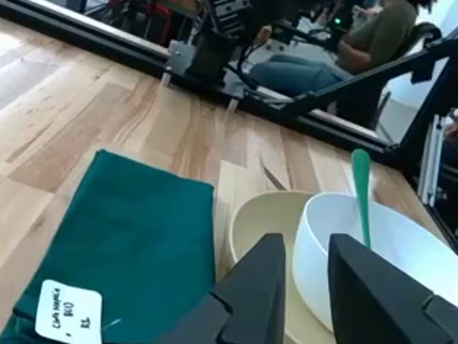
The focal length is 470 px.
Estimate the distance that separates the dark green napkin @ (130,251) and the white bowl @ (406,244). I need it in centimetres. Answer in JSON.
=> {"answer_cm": 25.1}
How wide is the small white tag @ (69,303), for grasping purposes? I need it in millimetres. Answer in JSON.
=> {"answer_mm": 33}
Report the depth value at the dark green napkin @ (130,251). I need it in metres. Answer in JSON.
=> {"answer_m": 0.339}
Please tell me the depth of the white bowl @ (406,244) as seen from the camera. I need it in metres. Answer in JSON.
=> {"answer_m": 0.444}
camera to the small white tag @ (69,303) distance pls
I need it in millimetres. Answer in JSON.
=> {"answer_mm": 269}
